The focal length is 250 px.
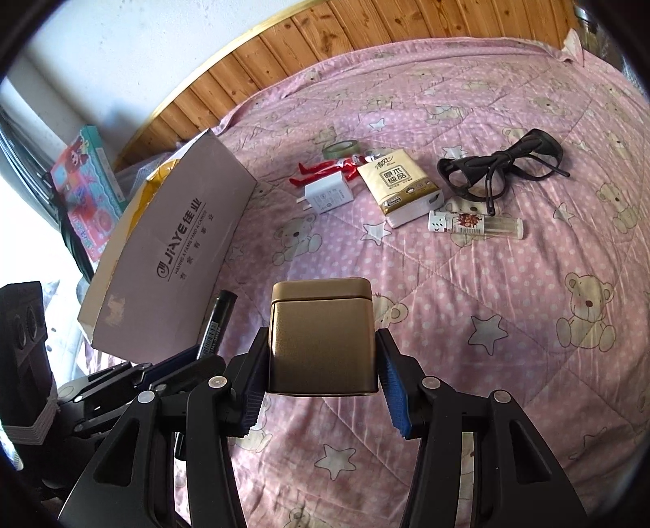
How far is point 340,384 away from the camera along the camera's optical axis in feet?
0.303

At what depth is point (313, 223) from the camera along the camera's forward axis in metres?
0.261

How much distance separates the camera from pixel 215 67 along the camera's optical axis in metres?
0.466

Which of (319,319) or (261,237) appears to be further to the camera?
(261,237)

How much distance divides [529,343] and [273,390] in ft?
0.514

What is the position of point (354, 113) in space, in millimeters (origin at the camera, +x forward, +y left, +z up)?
(345, -53, 250)

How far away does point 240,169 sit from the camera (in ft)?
1.113

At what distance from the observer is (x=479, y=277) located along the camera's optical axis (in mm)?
156

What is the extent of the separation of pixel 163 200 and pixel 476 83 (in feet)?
1.576

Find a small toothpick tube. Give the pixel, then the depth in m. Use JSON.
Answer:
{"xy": [475, 222], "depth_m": 0.167}

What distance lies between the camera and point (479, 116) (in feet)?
0.738

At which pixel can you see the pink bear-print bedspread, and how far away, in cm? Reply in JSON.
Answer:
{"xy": [487, 325], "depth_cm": 13.7}

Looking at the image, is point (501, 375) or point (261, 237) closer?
point (501, 375)

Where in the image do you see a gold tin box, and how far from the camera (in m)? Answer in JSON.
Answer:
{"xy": [322, 337], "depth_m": 0.101}

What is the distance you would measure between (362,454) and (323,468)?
1.22 inches

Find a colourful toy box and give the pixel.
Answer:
[89,190]

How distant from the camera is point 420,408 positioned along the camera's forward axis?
6.8 centimetres

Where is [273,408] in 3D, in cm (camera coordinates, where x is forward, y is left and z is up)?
(17.9, 4.0, -11.3)

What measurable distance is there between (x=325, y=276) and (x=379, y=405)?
0.118 meters

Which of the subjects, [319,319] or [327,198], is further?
[327,198]

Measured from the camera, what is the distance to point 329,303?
107 millimetres
